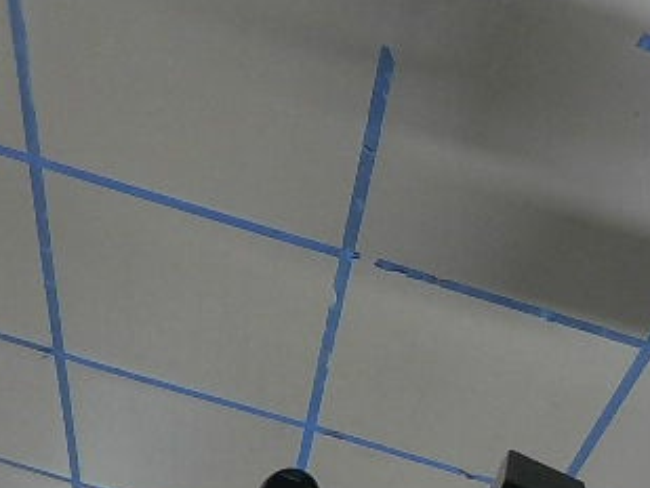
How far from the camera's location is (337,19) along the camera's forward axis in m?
0.60

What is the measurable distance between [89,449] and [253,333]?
313mm

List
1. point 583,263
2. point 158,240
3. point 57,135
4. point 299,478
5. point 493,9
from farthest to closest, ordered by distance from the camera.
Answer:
point 158,240 > point 57,135 > point 583,263 > point 493,9 > point 299,478

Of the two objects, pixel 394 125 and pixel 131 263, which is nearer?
pixel 394 125

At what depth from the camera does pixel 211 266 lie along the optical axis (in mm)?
791

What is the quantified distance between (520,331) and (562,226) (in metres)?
0.12

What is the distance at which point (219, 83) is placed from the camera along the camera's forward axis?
0.66 meters

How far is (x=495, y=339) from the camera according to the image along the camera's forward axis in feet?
2.49

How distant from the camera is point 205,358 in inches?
34.68

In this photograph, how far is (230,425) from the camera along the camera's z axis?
37.36 inches

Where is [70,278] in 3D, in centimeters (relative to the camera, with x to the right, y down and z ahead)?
(-21.1, 3.0, 85.0)

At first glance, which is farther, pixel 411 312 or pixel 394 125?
pixel 411 312

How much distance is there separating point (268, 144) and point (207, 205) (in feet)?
0.28

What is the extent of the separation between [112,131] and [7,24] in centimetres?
9.5

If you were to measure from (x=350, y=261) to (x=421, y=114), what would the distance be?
154 mm

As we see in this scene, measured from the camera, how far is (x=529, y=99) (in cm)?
59.9

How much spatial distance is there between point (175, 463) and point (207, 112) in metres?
0.47

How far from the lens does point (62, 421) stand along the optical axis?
1.02 metres

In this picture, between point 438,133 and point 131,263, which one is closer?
point 438,133

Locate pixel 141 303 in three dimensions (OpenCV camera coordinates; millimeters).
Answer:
(-153, 51, 851)

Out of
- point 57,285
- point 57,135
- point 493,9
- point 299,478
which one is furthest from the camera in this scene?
point 57,285

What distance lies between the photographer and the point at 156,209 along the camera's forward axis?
2.503ft

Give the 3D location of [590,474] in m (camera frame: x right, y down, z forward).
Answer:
(0.237, 0.207, 0.850)
